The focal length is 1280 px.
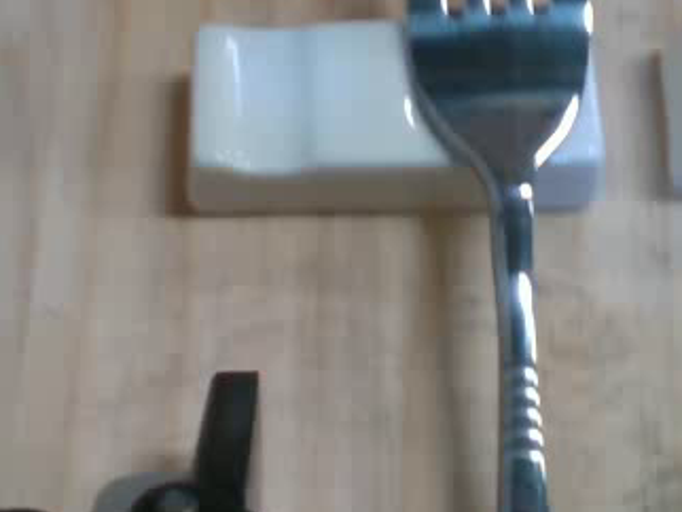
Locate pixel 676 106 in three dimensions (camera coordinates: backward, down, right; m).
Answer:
(-0.240, -0.028, 0.062)

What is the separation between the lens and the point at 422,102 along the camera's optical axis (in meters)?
0.23

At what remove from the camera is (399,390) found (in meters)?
0.23

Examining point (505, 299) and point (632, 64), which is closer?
point (505, 299)

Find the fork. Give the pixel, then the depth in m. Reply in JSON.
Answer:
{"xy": [513, 98], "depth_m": 0.223}

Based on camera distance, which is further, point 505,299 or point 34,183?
point 34,183

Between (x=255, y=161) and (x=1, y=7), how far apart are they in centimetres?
7.0

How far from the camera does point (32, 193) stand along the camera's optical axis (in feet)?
0.78

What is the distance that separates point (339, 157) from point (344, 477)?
0.181 ft

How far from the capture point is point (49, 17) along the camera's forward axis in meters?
0.25

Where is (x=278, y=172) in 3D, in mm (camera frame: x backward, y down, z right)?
(-224, -15, -11)

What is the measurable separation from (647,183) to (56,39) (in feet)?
0.39

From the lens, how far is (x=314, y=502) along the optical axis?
0.22m

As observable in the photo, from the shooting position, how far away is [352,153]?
0.22 meters

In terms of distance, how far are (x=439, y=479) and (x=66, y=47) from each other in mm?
111

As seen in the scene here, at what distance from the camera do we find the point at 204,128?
22.5 cm

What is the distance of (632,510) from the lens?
0.22 metres
